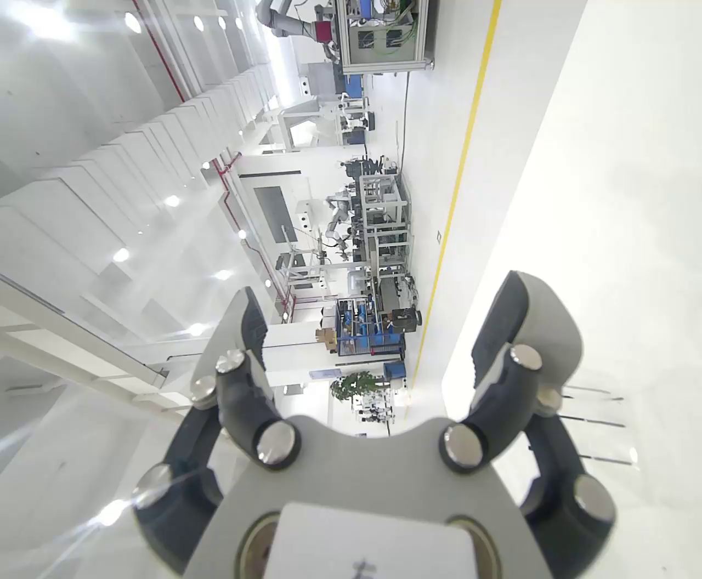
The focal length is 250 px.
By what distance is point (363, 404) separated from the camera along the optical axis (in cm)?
662.3

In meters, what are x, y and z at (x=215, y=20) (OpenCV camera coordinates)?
(-3.013, -4.809, 4.685)

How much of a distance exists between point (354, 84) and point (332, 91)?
0.71 meters

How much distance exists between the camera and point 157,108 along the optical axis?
4026 mm

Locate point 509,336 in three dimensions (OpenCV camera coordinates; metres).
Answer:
(0.047, 0.023, 0.083)

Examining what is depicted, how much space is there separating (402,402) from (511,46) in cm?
650.1

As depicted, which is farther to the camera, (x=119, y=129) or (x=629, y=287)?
(x=119, y=129)

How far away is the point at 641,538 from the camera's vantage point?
21.2 cm

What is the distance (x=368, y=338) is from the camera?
5474mm

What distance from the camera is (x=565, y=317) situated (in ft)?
0.27

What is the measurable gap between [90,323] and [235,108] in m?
4.50

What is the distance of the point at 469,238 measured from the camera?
2060mm

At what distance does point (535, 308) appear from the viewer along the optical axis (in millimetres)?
83

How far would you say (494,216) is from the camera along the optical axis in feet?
5.42

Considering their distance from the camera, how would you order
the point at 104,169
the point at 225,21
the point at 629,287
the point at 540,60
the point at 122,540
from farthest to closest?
the point at 225,21 > the point at 122,540 > the point at 104,169 > the point at 540,60 > the point at 629,287

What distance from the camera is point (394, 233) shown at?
168.08 inches

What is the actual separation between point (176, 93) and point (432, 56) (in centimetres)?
457.8

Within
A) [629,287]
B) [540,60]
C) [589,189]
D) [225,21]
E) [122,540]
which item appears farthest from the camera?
[225,21]

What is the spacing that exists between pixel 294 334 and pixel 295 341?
0.17m

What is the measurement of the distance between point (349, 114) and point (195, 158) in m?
3.65

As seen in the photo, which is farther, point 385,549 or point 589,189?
point 589,189

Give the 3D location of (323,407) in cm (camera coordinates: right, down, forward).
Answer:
(-139.1, 389.1, 692.8)

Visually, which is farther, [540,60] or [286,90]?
[286,90]
